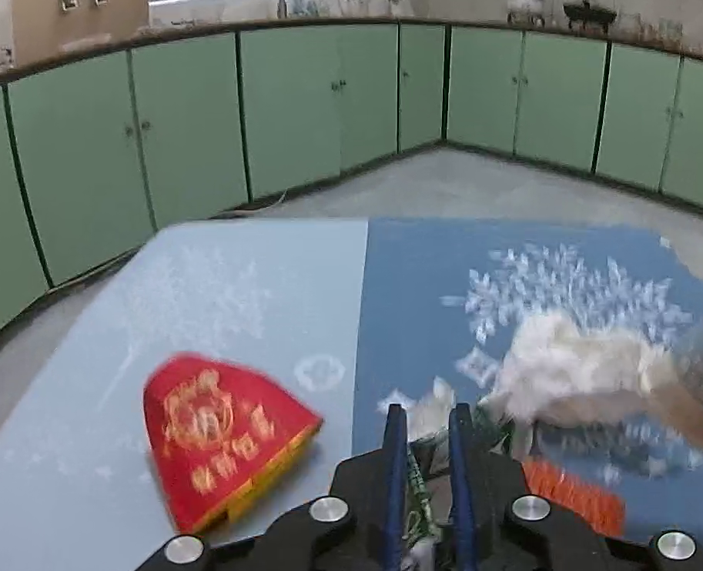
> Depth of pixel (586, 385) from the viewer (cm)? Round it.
22 cm.
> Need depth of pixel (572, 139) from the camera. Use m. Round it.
2.09 m.
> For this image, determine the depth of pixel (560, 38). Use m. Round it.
1.91 m.
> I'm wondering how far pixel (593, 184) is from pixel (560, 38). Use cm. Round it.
76 cm.
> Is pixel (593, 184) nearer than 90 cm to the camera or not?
Nope.
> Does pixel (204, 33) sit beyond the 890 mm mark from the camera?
Yep.
